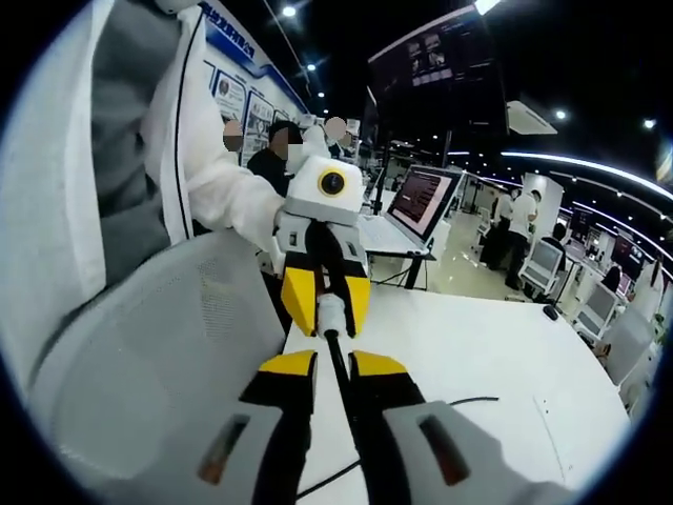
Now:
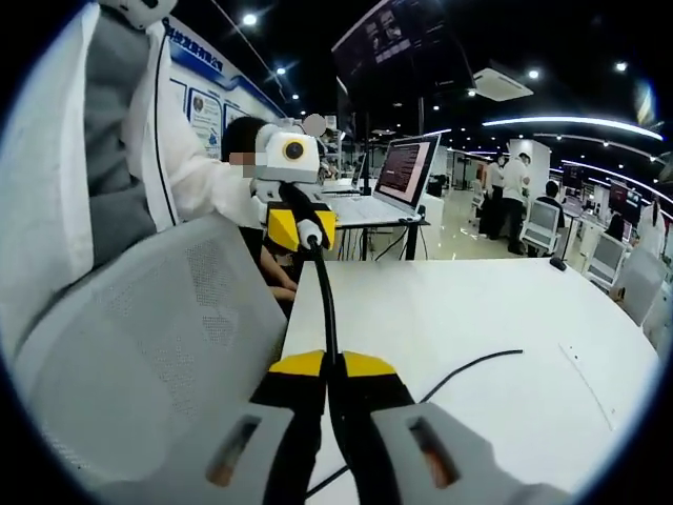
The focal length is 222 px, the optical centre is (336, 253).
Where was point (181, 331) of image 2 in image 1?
[187, 344]
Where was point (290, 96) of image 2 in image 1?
[316, 93]
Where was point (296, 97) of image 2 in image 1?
[321, 95]
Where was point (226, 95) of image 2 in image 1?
[253, 82]
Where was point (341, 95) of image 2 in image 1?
[369, 103]
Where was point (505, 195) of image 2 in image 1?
[511, 228]
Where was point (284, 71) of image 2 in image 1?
[314, 67]
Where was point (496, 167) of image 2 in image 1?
[508, 200]
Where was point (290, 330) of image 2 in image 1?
[288, 346]
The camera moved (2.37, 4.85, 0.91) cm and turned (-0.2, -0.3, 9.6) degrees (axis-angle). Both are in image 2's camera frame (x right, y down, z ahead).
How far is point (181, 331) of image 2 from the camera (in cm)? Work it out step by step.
In image 1: (187, 344)
Lens distortion: too large to triangulate
Depth by eye: about 20.7 cm
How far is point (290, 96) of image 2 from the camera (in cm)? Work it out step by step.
In image 1: (316, 93)
Lens distortion: too large to triangulate
Depth by eye: about 341.1 cm
